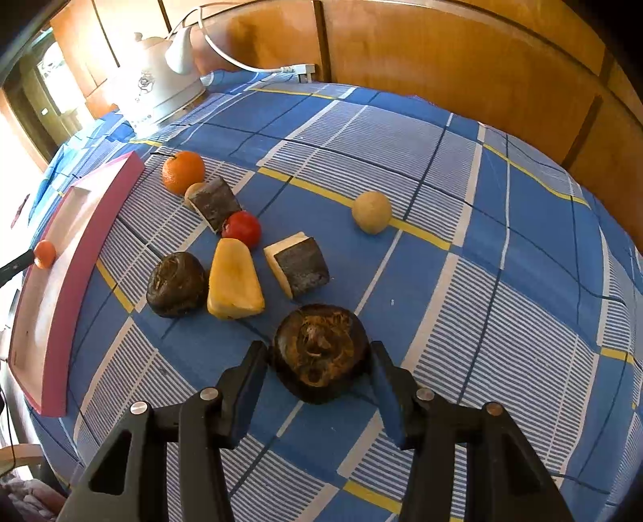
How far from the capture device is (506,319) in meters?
0.123

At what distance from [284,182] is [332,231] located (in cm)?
6.3

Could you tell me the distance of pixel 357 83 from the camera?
0.285 meters

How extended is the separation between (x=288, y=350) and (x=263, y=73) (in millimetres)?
467

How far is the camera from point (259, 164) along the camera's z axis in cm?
20.0

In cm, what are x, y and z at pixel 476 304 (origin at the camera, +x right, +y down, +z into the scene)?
(10.0, 1.5, 13.1)

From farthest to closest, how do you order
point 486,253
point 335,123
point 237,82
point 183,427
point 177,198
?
point 237,82
point 335,123
point 177,198
point 486,253
point 183,427

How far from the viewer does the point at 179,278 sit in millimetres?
132

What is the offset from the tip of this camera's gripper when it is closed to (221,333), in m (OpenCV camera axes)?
(-0.058, -0.005, 0.010)

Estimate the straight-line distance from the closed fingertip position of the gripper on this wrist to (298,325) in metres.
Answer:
0.024

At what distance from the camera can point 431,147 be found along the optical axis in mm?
193

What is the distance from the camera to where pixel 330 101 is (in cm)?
24.4

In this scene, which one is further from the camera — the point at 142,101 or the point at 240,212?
the point at 142,101

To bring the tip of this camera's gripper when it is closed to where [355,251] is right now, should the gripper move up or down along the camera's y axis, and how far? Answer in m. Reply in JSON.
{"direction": "up", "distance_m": 0.055}

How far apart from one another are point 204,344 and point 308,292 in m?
0.071

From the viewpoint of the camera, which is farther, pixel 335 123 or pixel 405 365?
pixel 335 123

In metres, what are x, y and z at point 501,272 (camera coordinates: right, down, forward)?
(0.128, -0.005, 0.136)

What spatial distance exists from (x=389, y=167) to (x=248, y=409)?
19.5 cm

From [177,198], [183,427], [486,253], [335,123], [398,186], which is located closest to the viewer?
[183,427]

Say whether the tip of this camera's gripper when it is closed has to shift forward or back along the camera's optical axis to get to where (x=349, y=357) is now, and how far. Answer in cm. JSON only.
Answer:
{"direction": "back", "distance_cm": 2.2}

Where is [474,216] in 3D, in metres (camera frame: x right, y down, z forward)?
(0.121, -0.049, 0.157)

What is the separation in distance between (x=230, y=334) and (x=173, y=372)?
4.8 centimetres

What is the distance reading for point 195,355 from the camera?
5.25 inches

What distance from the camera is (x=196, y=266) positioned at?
0.141m

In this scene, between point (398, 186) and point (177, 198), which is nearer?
point (398, 186)

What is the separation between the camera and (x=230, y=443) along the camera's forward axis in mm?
61

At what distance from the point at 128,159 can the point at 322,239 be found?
249 millimetres
